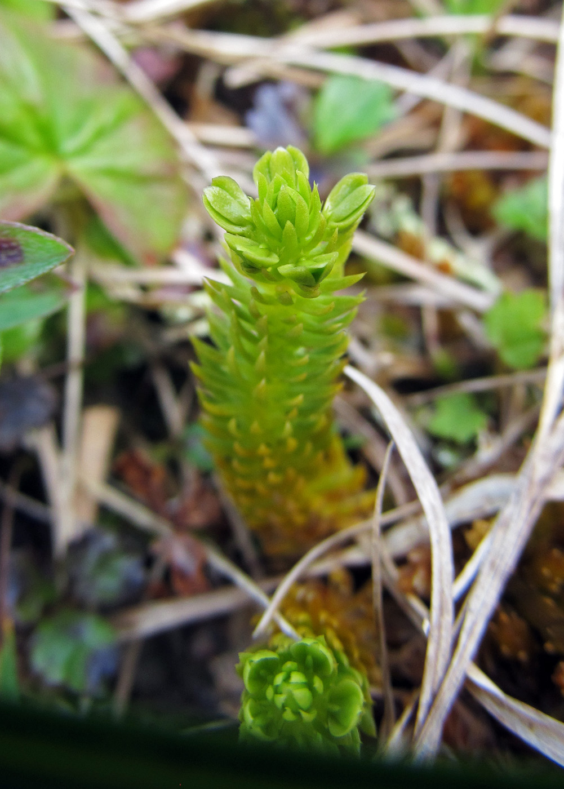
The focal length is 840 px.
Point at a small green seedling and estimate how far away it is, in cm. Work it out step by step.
Pixel: (303, 697)
Opposite edges: (238, 669), (373, 724)
Span in pixels = sqrt((373 - 238)^2 + (724 - 669)^2) = 146 px
Actual span: about 1.3 cm
Depth = focal length * actual span / span in pixels = 840 * 1.3 / 146 = 7.5 cm
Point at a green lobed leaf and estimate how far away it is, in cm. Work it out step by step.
Pixel: (349, 111)
Opposite edges: (313, 135), (388, 85)
Span in pixels = sqrt((388 - 313)^2 + (135 - 85)^2) = 90 px
Actual span: about 1.4 cm
Depth = focal length * actual span / span in pixels = 840 * 1.4 / 90 = 13.1 cm
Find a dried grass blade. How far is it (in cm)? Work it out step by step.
Pixel: (436, 542)
Opposite edges: (364, 375), (420, 725)
Span in pixels = sqrt((420 - 364)^2 + (725 - 375)^2) = 354 px
Actual span: about 3.6 cm
Depth = focal length * actual span / span in pixels = 840 * 3.6 / 354 = 8.5 cm
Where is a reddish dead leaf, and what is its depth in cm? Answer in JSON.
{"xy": [183, 562], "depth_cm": 10.2}
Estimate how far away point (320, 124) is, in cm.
13.0
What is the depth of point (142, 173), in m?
0.116
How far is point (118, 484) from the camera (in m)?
0.112
